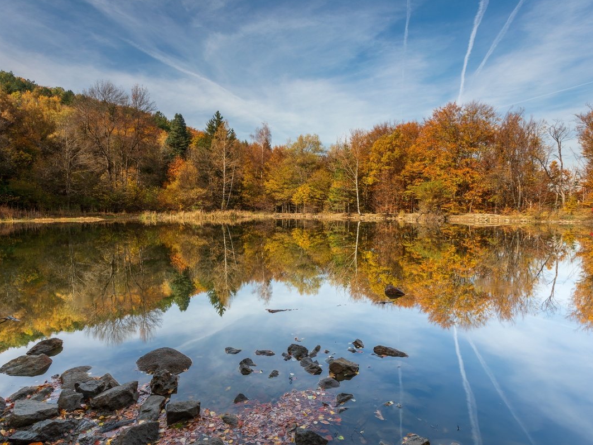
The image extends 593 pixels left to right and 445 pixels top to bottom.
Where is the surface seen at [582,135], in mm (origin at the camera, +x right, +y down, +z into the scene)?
(29372, -8866, 34093)

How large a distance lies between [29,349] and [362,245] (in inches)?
569

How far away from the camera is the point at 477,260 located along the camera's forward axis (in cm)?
1251

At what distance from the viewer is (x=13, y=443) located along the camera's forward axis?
309 centimetres

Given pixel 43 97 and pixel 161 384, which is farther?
pixel 43 97

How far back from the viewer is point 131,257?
43.7 ft

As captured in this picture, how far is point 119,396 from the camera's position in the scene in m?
3.75

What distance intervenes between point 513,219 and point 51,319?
39634mm

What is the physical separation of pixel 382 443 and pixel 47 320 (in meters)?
6.94

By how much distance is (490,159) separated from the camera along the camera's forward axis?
36.7 metres

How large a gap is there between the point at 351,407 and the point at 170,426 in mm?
1986

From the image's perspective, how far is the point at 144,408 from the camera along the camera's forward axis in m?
3.63

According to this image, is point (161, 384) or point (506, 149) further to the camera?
point (506, 149)

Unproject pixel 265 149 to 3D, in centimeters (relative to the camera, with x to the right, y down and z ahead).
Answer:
(-527, -1219, 5535)

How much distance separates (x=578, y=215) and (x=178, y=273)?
37928 mm

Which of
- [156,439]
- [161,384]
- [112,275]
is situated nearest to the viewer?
[156,439]

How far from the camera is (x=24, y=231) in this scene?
21973 mm

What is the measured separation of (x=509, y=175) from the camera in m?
35.6

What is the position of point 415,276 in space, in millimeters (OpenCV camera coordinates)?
(3726, 1678, 10194)

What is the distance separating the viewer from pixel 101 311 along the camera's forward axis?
23.4ft

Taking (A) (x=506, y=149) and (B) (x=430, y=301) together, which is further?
(A) (x=506, y=149)

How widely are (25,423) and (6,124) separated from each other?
41627mm

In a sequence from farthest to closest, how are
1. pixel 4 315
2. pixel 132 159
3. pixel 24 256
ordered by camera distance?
pixel 132 159
pixel 24 256
pixel 4 315
